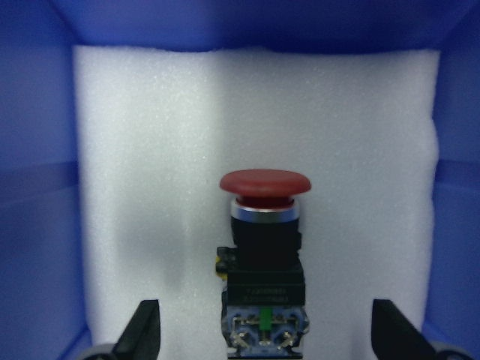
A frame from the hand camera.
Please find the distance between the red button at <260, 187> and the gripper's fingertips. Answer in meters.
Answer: 0.060 meters
